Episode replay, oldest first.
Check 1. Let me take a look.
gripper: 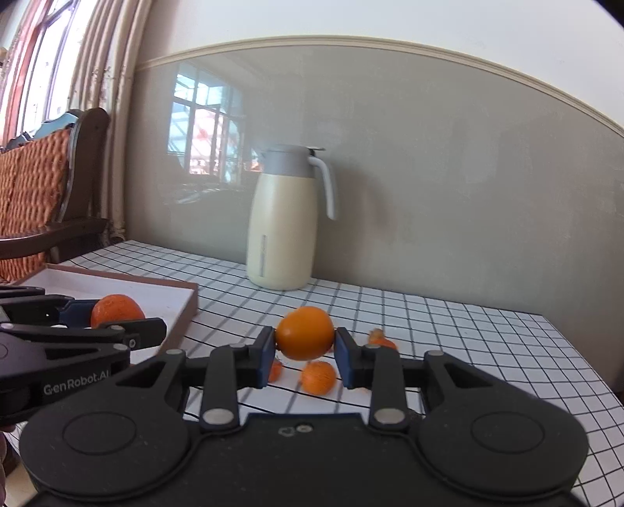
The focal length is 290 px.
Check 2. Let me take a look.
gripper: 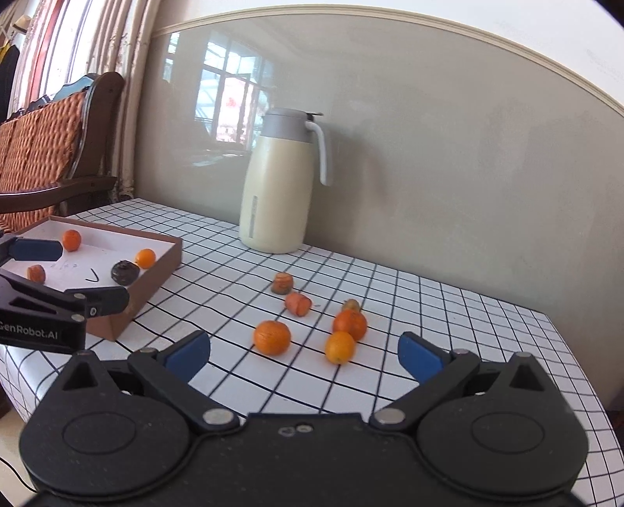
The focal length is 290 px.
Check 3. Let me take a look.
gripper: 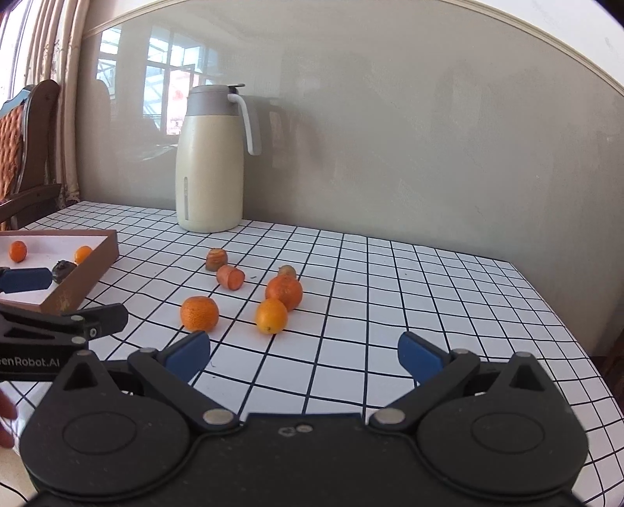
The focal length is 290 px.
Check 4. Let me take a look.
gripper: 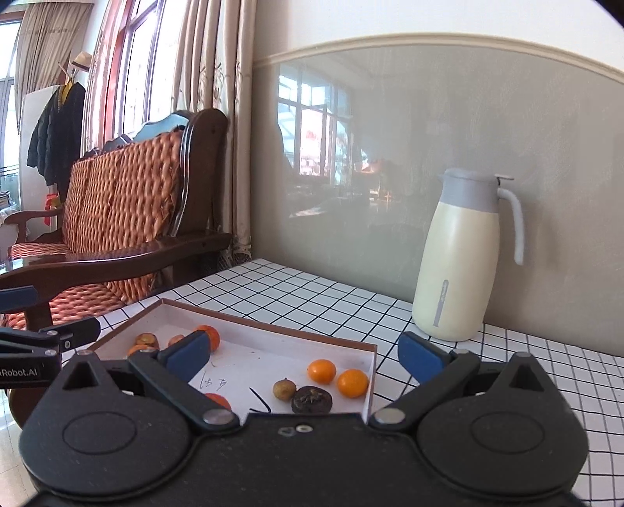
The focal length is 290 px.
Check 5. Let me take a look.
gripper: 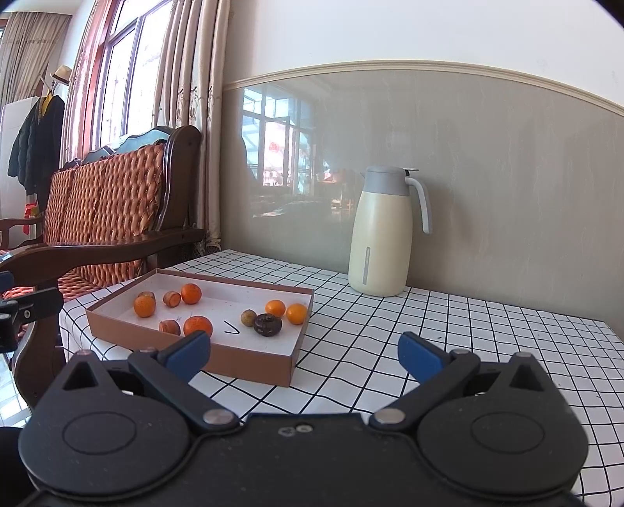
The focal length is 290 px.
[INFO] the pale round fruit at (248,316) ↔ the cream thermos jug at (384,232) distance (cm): 32
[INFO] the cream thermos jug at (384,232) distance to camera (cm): 58
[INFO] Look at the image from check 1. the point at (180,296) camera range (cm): 44
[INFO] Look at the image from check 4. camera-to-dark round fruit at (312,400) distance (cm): 29
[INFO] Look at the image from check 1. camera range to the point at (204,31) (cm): 61
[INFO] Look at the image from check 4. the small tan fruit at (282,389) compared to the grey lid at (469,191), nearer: small tan fruit
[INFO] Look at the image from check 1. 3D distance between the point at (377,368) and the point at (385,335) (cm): 39
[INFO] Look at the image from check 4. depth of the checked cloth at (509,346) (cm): 41
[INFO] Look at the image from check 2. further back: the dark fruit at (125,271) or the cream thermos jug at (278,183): cream thermos jug
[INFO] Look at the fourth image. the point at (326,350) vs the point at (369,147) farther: point at (369,147)
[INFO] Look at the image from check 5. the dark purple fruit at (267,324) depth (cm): 44
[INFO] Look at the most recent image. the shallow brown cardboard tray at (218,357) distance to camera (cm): 33
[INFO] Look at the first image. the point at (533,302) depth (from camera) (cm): 57
